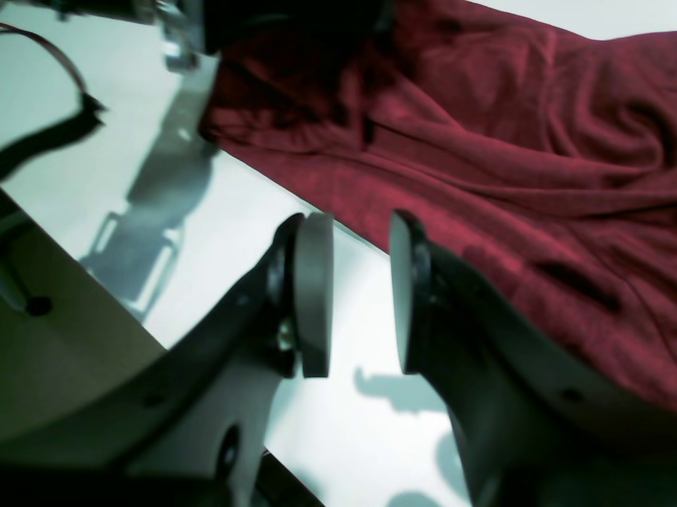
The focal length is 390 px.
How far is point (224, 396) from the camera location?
0.220ft

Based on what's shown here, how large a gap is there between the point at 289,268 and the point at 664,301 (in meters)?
0.20

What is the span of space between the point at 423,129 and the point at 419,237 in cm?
17.0

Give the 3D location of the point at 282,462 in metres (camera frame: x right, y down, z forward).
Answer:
(-0.033, 0.125, 0.231)

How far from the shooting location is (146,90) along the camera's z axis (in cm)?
33.7

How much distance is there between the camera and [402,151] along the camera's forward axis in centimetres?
24.7

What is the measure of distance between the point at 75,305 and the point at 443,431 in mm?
1198

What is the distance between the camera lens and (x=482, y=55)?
24.7cm

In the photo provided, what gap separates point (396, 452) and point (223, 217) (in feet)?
0.63

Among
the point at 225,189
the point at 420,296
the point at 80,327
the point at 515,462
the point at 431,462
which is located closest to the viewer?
the point at 515,462

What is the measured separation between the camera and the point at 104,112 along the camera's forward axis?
346 mm

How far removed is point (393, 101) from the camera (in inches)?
10.07

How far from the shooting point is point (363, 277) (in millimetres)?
238

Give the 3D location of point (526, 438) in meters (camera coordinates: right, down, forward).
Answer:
(0.028, 0.028, 0.056)

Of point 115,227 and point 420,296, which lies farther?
point 115,227

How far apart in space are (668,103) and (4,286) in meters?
1.48

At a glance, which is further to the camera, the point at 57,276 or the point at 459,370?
the point at 57,276

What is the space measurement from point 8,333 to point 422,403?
4.543 feet

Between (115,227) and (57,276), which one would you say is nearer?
(115,227)

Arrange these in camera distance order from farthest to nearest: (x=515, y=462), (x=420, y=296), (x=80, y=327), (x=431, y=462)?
1. (x=80, y=327)
2. (x=431, y=462)
3. (x=420, y=296)
4. (x=515, y=462)

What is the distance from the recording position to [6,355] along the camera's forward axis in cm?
114.6

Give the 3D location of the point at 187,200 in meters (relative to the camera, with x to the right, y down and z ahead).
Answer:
(-0.113, -0.040, 0.296)

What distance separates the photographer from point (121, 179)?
32.1 centimetres
